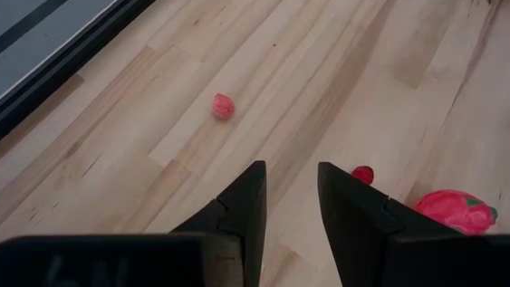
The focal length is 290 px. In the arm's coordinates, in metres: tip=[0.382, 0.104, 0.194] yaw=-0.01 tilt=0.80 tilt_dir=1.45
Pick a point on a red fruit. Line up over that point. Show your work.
Red fruit: at (451, 206)
Going straight down, the gripper lands at: (256, 232)
Offset right in the picture: about 0.179 m
Offset up in the picture: about 0.019 m
Picture right, in the arm's axes = (cos(yaw), sin(yaw)) = (cos(-0.01), sin(-0.01)) = (1.000, -0.010)
Picture up, in the arm's axes = (-sin(yaw), cos(yaw)) = (0.010, 1.000)
Move = offset right * picture right + offset up * picture up = 0.179 * (1.000, -0.010) + 0.019 * (0.010, 1.000) = (0.179, 0.017) m
Goal = tip + move = (0.382, 0.104) + (0.179, 0.017) = (0.561, 0.121) m
Distance to move = sqrt(0.179^2 + 0.017^2) = 0.180 m
Lined up to begin with (within 0.02 m)? 0.180 >= 0.02, so no
